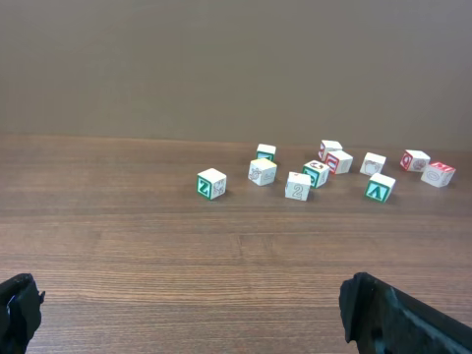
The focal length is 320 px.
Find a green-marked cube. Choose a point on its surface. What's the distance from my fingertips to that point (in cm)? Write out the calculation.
Where the fingertips would meet: at (192, 290), depth ≈ 9.5 cm
Green-marked cube: at (382, 183), depth ≈ 46.2 cm
Forward = object depth − fingertip depth = 46.2 − 9.5 = 36.7 cm
Right of the fingertips ≈ 27.3 cm
Down from the fingertips ≈ -2.5 cm
Distance = √(forward² + right² + down²) = √(36.7² + 27.3² + (-2.5)²) = 45.8 cm
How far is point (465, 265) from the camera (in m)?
0.361
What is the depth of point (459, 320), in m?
0.296
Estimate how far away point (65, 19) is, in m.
0.514
